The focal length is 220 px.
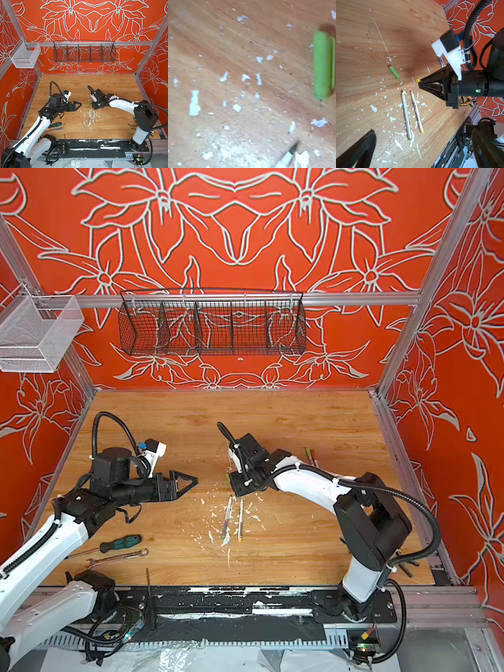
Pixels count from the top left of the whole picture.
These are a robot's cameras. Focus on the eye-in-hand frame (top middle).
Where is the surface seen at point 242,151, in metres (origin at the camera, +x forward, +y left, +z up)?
(0.178, 0.006, -0.048)

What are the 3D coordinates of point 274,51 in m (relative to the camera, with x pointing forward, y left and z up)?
(0.166, -0.018, 0.022)

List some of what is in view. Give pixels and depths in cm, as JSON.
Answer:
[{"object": "green pen cap", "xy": [324, 63], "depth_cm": 14.1}]

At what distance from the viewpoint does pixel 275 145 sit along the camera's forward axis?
6.54 inches

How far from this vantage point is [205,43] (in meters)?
0.19

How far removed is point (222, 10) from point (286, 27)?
0.178 ft

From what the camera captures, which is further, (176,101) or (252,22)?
(176,101)

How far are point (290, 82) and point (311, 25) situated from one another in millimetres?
41

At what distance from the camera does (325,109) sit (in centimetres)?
14.9

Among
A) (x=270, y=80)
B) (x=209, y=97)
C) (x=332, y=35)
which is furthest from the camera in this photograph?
(x=209, y=97)

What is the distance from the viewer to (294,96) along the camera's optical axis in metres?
0.16

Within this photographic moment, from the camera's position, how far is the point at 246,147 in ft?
0.58

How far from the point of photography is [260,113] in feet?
0.56

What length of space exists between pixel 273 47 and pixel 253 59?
18mm

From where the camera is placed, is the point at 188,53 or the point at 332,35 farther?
the point at 188,53

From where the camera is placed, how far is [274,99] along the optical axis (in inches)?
6.55

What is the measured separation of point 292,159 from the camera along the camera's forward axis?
0.16m

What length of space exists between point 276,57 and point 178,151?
0.11 metres
